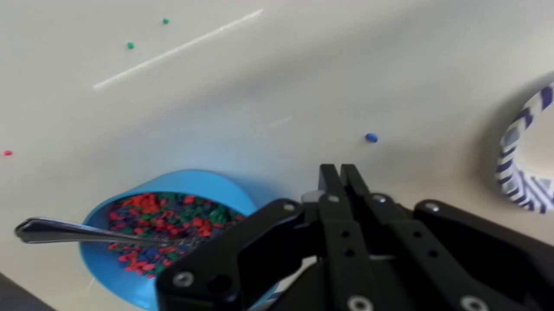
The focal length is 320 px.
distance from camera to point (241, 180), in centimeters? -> 31.0cm or so.
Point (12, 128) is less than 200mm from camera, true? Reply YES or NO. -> NO
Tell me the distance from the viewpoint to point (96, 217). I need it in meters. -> 0.261m, roughly.
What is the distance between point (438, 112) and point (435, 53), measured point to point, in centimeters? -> Best guess: 5.1cm.
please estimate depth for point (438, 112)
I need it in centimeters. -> That's 26.4cm.
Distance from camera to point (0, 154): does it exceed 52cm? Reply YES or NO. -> NO
